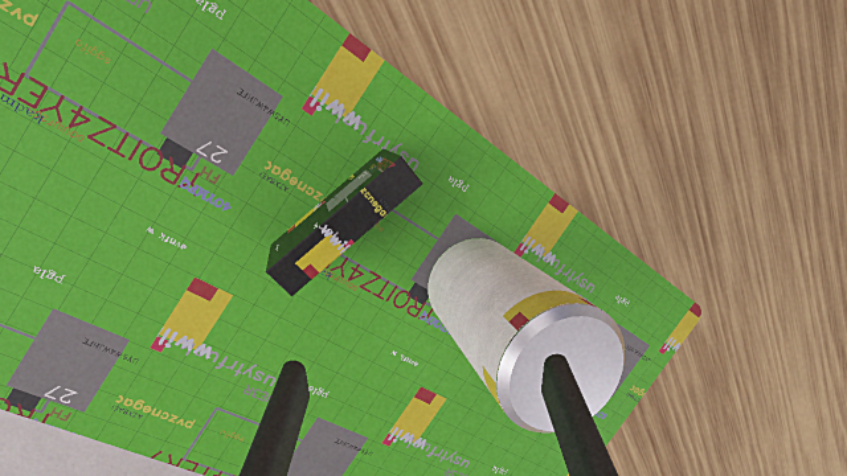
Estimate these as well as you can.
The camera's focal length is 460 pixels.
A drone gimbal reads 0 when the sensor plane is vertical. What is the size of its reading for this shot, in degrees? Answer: 69
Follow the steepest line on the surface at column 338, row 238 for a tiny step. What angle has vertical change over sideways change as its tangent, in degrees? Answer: 0
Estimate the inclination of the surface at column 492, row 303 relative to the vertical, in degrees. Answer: 0
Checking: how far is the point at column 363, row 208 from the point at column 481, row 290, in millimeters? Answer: 75
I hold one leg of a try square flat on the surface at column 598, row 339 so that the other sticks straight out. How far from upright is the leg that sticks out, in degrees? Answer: 0
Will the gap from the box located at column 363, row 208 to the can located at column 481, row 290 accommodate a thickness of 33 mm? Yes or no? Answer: yes
